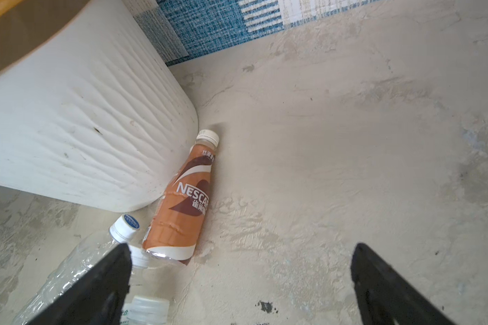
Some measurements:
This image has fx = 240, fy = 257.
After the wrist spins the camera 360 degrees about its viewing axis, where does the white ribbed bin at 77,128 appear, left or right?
Left.
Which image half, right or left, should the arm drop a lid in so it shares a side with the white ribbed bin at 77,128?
Left.
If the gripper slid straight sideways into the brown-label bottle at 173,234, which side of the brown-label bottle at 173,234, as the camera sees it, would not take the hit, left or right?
Left.
